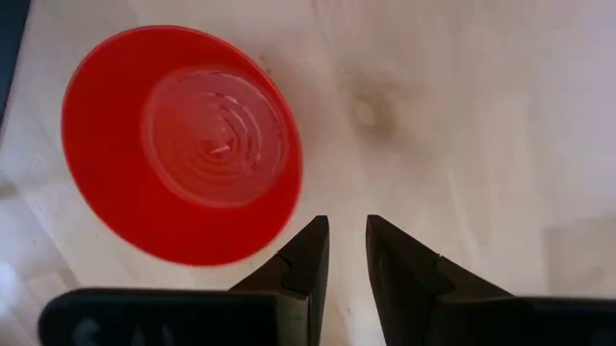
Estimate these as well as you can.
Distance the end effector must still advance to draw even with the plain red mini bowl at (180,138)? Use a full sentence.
Projected onto the approach axis, the distance from the fingertips to the plain red mini bowl comes to 0.084 m.
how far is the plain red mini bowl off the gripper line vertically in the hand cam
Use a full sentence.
The TCP, moving up or down in the tool frame to center on the plain red mini bowl, needs to go 0.014 m up.
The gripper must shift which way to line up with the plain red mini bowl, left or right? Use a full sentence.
Compared with the jaws, the plain red mini bowl is off to the left.
